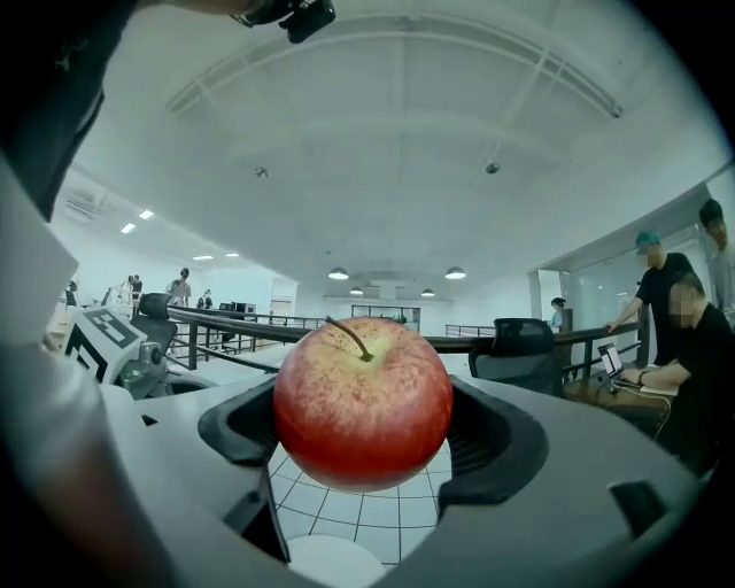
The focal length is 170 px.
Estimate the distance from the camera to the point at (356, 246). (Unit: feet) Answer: 17.2
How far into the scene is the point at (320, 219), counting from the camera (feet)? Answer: 13.3
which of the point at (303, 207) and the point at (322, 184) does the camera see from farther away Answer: point at (303, 207)
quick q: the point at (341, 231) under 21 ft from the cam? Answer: yep
